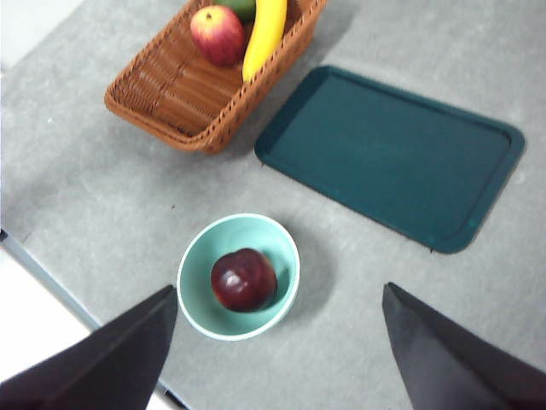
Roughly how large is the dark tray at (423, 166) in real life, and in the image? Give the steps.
Actual span ≈ 26.7 cm
Edges: (290, 97), (494, 199)
Apparent span = √((494 − 290)² + (199 − 97)²) = 228 px
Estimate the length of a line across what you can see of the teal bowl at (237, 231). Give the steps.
Actual span ≈ 12.1 cm
Edges: (238, 213), (238, 340)
Apparent span = 340 − 213 = 127 px
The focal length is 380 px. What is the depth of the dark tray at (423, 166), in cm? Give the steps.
Depth = focal length × actual span / apparent span = 380 × 26.7 / 228 = 44.5 cm
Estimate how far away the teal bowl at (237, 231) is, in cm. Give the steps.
Depth = focal length × actual span / apparent span = 380 × 12.1 / 127 = 36.2 cm
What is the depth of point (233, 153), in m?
0.492
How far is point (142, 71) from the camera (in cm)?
53.2
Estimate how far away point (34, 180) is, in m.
0.558
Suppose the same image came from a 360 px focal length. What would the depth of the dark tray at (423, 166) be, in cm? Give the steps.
Depth = focal length × actual span / apparent span = 360 × 26.7 / 228 = 42.2 cm
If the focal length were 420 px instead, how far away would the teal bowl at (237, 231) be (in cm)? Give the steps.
Depth = focal length × actual span / apparent span = 420 × 12.1 / 127 = 40.0 cm
